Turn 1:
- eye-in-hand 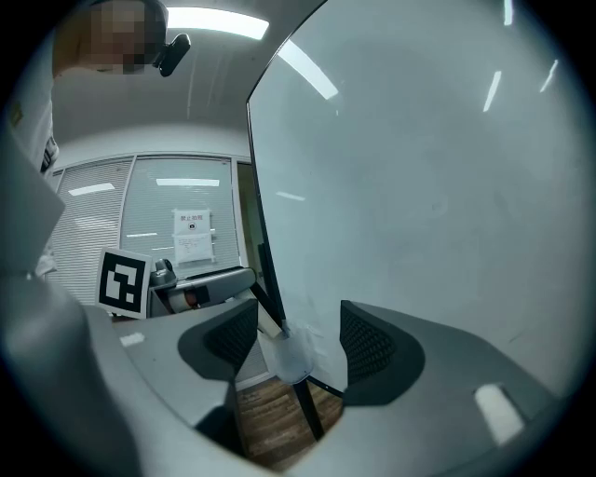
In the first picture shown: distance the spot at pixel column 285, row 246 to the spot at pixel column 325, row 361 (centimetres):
22.3
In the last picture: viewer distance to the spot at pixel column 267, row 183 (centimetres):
29.3
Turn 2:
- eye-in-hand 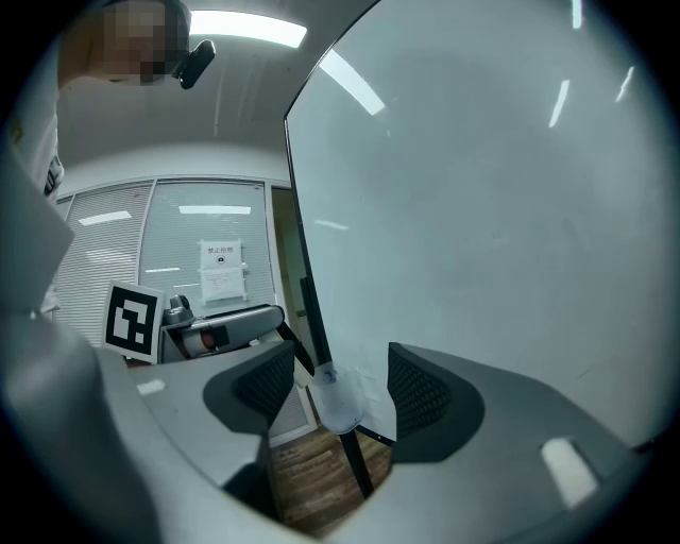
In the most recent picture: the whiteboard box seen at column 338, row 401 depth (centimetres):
19.2
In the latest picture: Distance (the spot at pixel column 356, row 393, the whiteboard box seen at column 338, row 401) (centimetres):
3.9
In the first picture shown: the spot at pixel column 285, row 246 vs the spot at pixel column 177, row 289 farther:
spot at pixel column 285, row 246
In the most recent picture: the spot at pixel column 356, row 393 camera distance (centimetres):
21.7
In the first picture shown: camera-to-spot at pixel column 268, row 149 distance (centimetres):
28.4
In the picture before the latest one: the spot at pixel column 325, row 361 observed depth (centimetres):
19.7
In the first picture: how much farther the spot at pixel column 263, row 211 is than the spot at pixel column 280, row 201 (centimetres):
5.7
